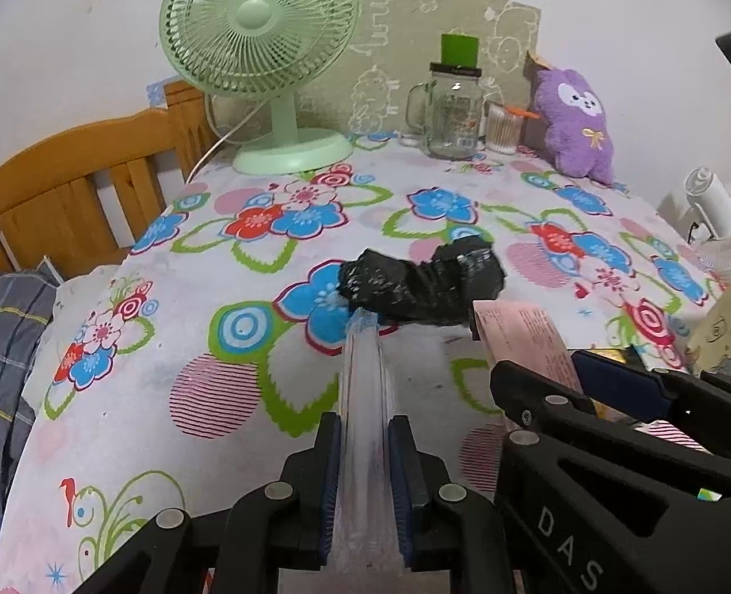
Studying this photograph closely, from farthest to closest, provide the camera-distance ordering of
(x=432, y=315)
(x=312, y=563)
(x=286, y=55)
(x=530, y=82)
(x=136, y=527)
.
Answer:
(x=530, y=82), (x=286, y=55), (x=432, y=315), (x=136, y=527), (x=312, y=563)

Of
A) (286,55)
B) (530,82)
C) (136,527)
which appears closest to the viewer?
(136,527)

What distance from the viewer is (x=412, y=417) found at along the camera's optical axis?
17.3 centimetres

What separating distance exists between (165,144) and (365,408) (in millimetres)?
606

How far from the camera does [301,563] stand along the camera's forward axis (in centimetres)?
5.8

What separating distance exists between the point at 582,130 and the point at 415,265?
1.460ft

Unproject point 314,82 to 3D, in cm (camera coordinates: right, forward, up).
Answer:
(-8.2, 50.7, 36.0)

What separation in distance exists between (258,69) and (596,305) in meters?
0.391

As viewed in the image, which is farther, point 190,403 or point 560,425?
point 190,403

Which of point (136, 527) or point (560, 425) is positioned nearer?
point (560, 425)

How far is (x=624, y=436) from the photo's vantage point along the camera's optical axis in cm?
6.0

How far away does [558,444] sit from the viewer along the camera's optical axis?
6.6cm

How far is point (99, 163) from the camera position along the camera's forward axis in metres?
0.503

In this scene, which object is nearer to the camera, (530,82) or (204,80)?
(204,80)

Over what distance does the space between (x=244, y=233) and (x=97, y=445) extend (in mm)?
221

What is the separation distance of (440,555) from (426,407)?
0.120 metres

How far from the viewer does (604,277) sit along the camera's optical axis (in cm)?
26.6

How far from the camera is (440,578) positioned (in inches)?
4.35

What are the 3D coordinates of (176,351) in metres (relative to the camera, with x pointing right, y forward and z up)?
(-0.123, 0.205, -0.033)

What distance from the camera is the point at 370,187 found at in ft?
1.258

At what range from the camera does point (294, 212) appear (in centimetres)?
34.0

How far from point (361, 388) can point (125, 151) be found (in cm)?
65.3

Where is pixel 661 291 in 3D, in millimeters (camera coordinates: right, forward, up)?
(289, 257, 14)
